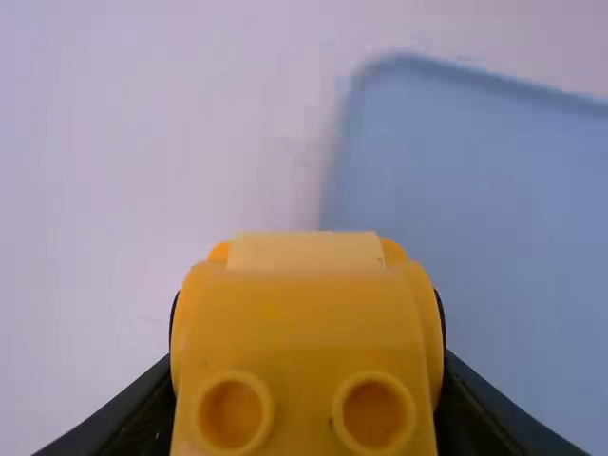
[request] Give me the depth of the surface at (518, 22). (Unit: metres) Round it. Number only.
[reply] 0.22
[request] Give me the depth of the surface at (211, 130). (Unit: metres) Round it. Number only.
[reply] 0.20
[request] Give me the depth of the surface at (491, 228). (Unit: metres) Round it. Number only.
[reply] 0.19
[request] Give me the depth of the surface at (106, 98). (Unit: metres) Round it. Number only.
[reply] 0.20
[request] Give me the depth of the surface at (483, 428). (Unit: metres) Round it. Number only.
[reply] 0.06
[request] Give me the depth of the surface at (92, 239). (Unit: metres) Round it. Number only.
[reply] 0.18
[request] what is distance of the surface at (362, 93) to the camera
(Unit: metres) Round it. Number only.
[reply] 0.20
